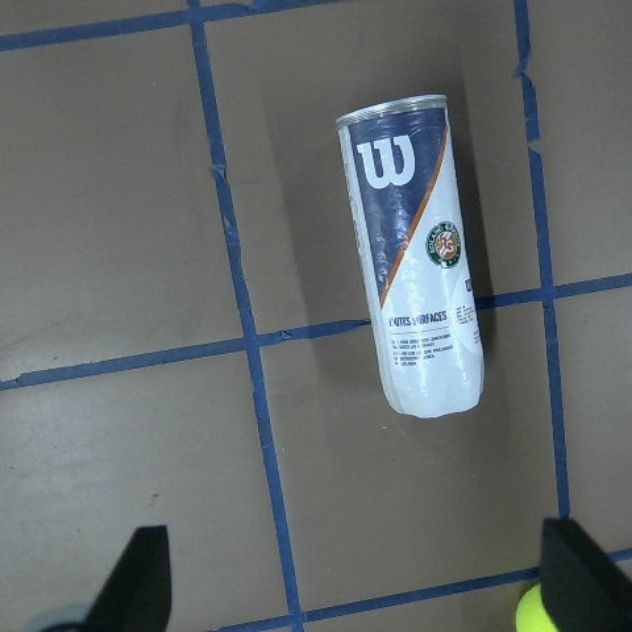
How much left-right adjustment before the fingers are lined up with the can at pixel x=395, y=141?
right 4.4 cm
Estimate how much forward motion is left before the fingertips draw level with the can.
about 24.2 cm
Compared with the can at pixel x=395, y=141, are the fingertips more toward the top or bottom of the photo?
bottom
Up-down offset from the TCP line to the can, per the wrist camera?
up 14.8 cm
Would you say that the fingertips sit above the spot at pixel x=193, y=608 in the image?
yes
